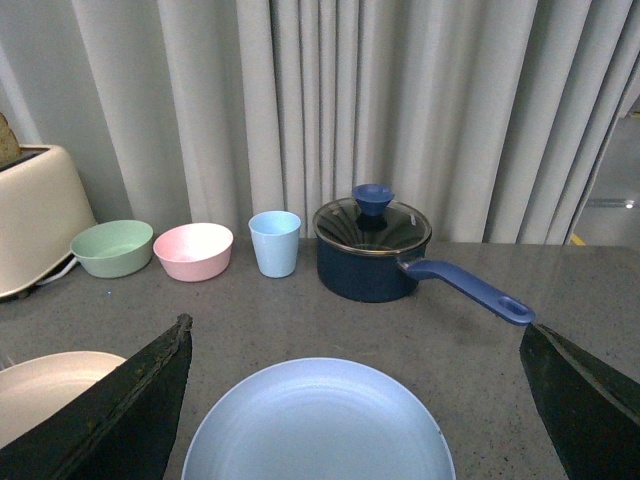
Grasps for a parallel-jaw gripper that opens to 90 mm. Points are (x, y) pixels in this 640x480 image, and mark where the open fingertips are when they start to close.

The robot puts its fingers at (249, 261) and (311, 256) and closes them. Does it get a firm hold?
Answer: No

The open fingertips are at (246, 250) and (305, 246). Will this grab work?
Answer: Yes

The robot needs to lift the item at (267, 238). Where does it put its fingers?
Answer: [[245, 250], [305, 249]]

